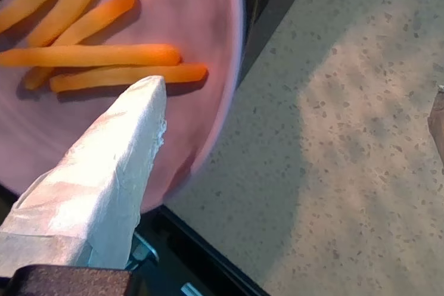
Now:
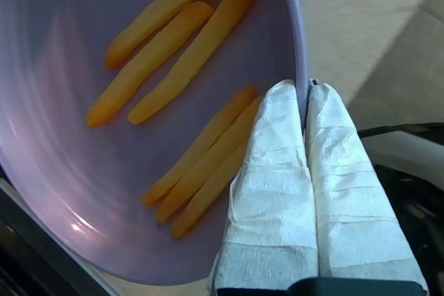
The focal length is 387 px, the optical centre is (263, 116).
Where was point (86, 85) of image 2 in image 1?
out of view
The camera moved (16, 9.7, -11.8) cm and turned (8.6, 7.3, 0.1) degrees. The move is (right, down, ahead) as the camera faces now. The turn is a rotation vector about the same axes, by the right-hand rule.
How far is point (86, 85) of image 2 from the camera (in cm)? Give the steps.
In image 1: out of view, so can't triangulate
Depth by eye ≈ 20.2 cm
